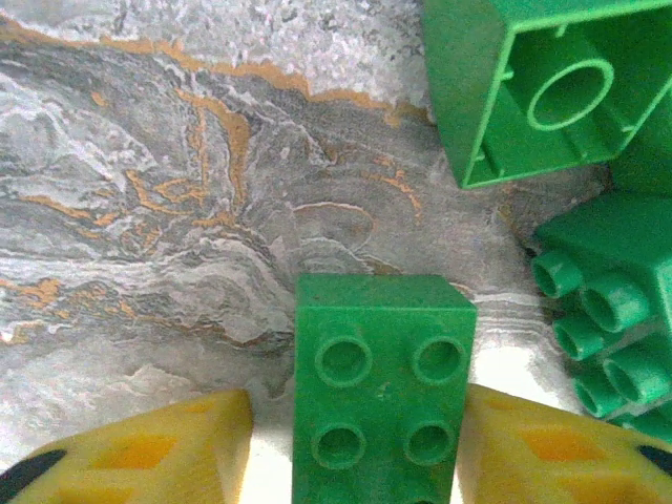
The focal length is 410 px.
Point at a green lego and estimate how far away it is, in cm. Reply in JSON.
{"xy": [383, 341], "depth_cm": 7.4}
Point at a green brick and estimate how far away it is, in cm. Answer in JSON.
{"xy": [605, 261], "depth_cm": 7.0}
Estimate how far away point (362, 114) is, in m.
0.08
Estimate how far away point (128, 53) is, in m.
0.07
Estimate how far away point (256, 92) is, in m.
0.08
